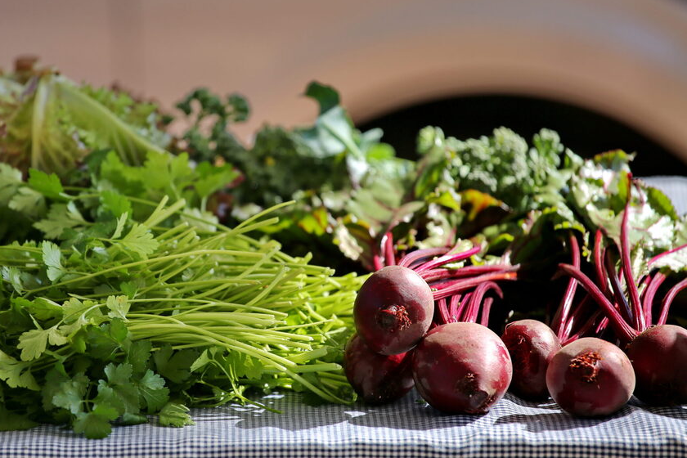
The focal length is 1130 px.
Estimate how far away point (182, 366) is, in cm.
79.8
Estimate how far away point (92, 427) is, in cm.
74.6
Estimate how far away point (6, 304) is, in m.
0.809
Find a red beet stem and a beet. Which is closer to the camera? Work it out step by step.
Red beet stem: at (628, 262), depth ≈ 86.3 cm
Beet: at (462, 368), depth ≈ 75.0 cm
Compare the depths: 75.0 < 86.3
Answer: beet
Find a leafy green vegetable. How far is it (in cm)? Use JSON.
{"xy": [26, 129], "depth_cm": 106.5}
